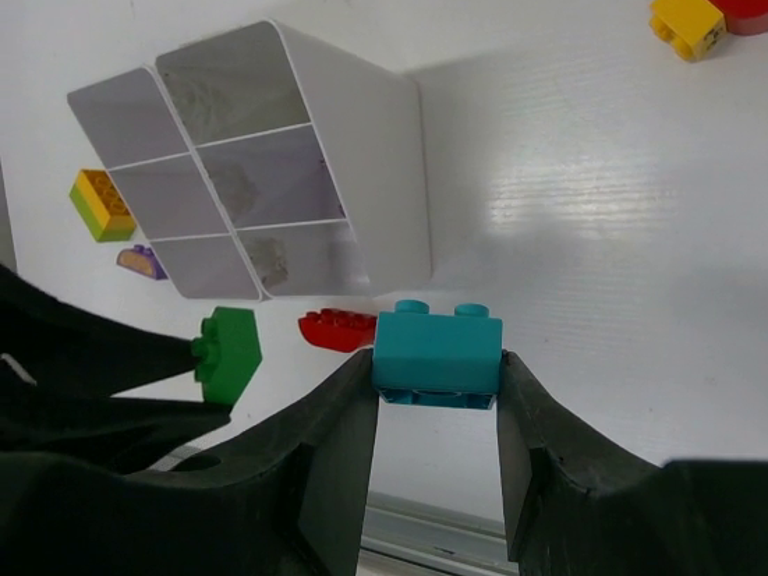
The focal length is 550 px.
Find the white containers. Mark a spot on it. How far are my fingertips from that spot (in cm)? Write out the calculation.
Where the fingertips would meet: at (436, 363), depth ≈ 14.9 cm
White containers: at (377, 158), depth ≈ 32.8 cm
Forward = object depth − fingertip depth = 32.8 − 14.9 = 17.9 cm
Right of the fingertips ≈ -4.3 cm
Down from the fingertips ≈ -10.0 cm
Straight-line distance = √(forward² + right² + down²) = √(17.9² + (-4.3)² + (-10.0)²) = 20.9 cm
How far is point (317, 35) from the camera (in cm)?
41.1
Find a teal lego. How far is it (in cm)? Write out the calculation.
Location: (436, 353)
Opposite edges: (374, 350), (500, 358)
Apparent span = √((500 − 374)² + (358 − 350)²) = 126 px
True span ≈ 3.1 cm
Depth = focal length × true span ÷ apparent span = 550 × 3.1 ÷ 126 = 13.5 cm
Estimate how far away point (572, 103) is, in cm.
32.8
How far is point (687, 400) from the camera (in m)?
0.319
